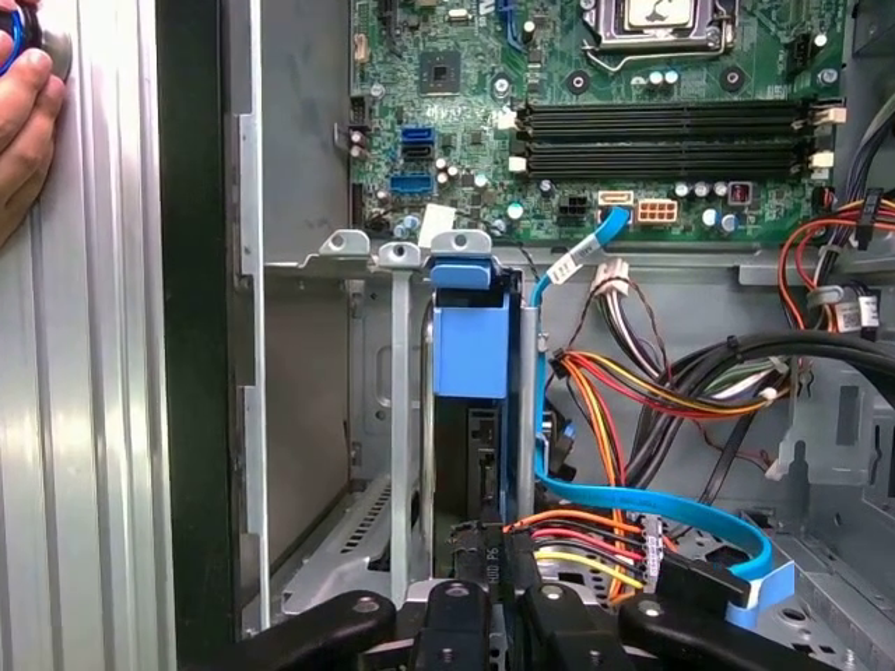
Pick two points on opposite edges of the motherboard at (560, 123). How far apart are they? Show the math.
Actual size ≈ 24.0 cm
Endpoints: (350, 123), (839, 123)
Apparent size = 839 - 350 = 489 px
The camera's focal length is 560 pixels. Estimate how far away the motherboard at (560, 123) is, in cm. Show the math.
Distance from the camera = focal length * actual size / apparent size = 560 * 24.0 / 489 = 27.5 cm
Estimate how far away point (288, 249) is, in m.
0.238
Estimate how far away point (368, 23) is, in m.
0.297
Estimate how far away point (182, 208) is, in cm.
15.2
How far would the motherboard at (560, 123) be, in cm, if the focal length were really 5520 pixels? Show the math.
Distance from the camera = focal length * actual size / apparent size = 5520 * 24.0 / 489 = 270.9 cm
